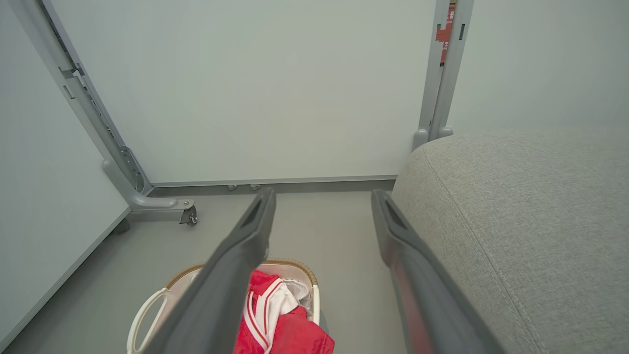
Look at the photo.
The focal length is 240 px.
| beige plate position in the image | Beige plate not visible |
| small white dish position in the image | Not visible |
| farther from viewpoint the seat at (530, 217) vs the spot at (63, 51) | The spot at (63, 51) |
